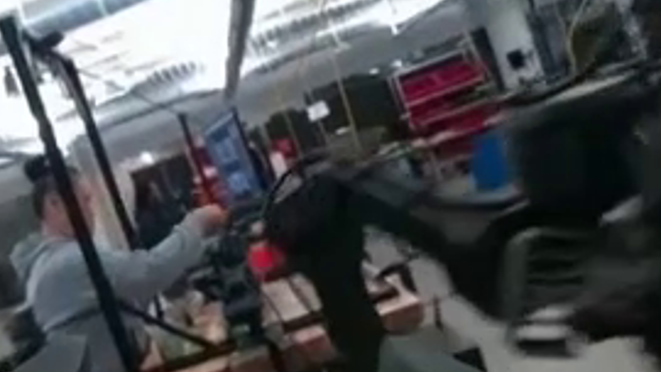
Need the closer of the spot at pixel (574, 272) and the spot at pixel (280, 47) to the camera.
the spot at pixel (574, 272)
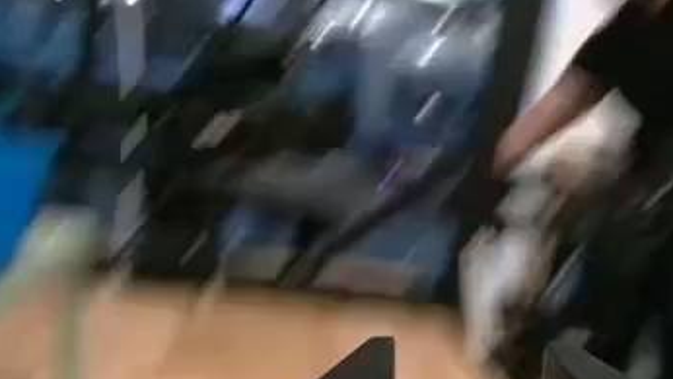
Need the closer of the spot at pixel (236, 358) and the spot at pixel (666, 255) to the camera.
the spot at pixel (236, 358)
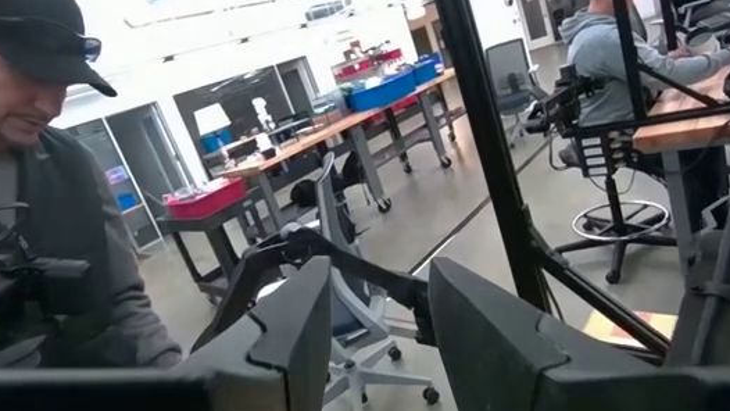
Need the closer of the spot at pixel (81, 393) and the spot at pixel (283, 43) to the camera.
the spot at pixel (81, 393)
